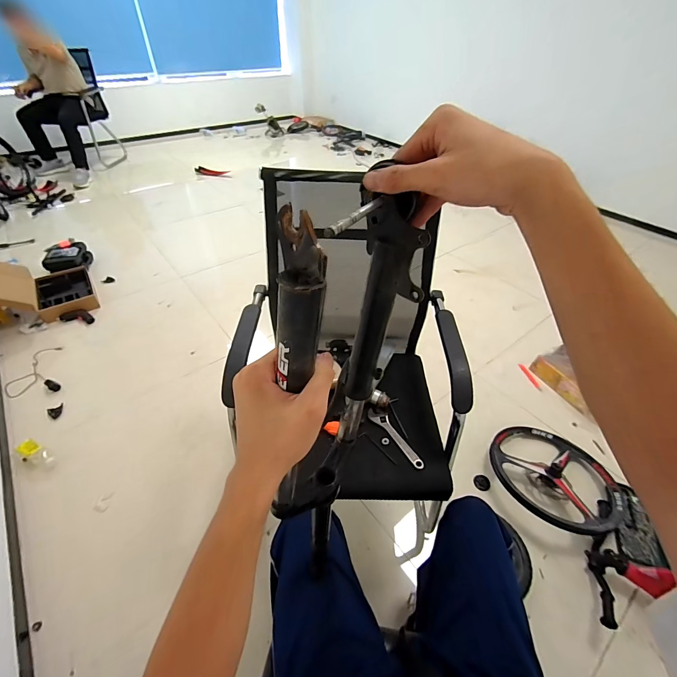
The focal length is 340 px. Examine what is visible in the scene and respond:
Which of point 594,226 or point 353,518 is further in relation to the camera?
point 353,518

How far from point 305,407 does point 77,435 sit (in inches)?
60.12

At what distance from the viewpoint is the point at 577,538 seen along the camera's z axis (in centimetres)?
108.3

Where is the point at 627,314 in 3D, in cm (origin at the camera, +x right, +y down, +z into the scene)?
(18.7, -1.6, 22.3)

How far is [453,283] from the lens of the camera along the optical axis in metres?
2.098

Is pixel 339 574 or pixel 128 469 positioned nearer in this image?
pixel 339 574

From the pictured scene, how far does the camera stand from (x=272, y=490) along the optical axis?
0.888 feet

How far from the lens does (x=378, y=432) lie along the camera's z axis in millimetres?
849

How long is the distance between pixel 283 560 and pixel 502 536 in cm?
41.8

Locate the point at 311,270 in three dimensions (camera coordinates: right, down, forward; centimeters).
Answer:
(-1.8, -4.6, 23.1)

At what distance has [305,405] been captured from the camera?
26.7 cm

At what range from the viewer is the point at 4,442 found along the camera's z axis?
129.7cm

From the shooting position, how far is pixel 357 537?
109.0cm

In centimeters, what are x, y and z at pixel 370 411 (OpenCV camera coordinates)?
(8.3, 18.9, 89.6)

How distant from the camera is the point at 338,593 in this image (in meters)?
0.572

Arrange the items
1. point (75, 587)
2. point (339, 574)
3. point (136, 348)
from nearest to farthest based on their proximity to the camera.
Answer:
point (339, 574), point (75, 587), point (136, 348)

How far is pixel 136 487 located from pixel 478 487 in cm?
119.8

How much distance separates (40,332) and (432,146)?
215.5cm

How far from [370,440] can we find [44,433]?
134.4 cm

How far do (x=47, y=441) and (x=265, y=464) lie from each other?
60.20 inches

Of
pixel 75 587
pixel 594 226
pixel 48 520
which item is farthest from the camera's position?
pixel 48 520

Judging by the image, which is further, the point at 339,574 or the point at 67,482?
the point at 67,482

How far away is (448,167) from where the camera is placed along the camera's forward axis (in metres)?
0.247
